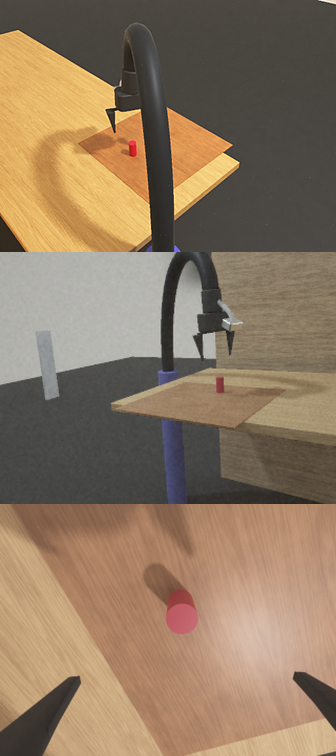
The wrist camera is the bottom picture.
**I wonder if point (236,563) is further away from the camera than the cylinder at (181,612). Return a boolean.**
True

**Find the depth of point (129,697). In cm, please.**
I'd estimate 25.5cm.

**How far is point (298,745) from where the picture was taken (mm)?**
Roughly 280mm from the viewpoint.

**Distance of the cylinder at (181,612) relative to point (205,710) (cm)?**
About 15.2cm.

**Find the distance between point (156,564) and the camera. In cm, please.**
I'd estimate 19.6cm.

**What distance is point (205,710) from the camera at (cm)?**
The depth is 25.9cm.

